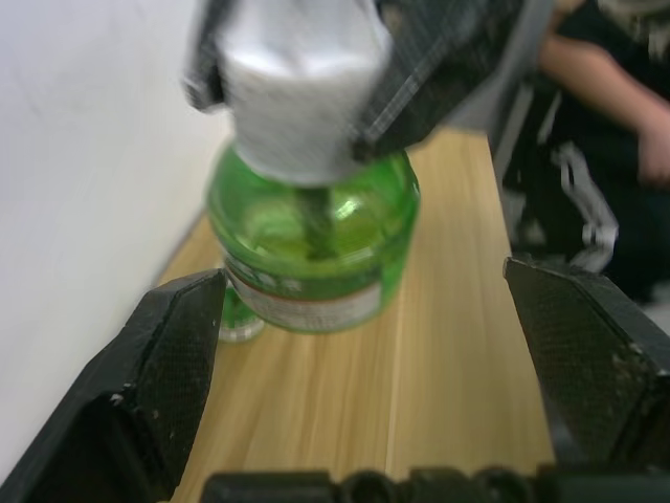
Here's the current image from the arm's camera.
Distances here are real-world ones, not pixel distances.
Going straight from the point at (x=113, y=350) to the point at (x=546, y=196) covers 95.1cm.
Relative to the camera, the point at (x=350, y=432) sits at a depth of 27.3cm.
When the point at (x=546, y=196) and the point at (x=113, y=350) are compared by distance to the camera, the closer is the point at (x=113, y=350).
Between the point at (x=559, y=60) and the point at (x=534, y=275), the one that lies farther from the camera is the point at (x=559, y=60).
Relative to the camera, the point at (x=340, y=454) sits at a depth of 26.3cm.
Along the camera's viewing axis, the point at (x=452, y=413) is 28.8cm out.
